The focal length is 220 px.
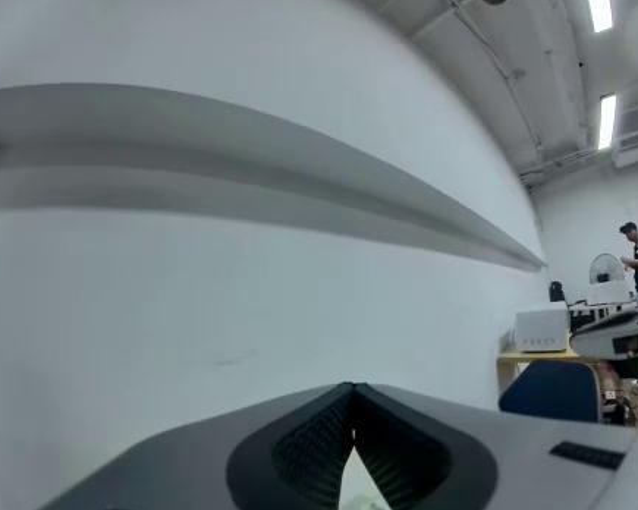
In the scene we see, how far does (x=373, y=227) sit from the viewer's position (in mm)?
675

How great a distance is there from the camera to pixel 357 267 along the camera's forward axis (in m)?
0.60

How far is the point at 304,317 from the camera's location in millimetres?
483

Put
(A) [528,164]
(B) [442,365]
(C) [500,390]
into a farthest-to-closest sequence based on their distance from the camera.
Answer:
1. (A) [528,164]
2. (C) [500,390]
3. (B) [442,365]

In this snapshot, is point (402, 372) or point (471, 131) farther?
point (471, 131)

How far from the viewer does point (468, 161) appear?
3.250 feet

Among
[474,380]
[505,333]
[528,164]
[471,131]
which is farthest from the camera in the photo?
[528,164]

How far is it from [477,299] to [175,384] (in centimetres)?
127.2

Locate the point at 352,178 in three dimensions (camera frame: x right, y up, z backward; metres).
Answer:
(0.090, 0.215, -0.599)

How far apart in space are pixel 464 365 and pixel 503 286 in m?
0.93

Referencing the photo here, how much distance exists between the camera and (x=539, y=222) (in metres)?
3.02

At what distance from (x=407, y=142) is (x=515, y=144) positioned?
3178mm

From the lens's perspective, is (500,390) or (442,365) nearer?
(442,365)

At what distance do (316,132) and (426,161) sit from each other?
43.3 centimetres

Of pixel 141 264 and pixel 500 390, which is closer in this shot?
pixel 141 264

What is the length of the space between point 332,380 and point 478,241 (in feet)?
4.08

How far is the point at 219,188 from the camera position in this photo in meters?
0.46

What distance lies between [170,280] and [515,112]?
11.134ft

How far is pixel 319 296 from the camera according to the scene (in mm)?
516

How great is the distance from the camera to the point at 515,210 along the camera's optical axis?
1555 mm

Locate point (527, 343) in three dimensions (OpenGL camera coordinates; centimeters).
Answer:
(119.1, -49.2, -88.8)

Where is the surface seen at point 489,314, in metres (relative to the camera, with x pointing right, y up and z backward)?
(0.978, -0.330, -1.031)

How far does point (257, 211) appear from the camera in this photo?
0.49 meters
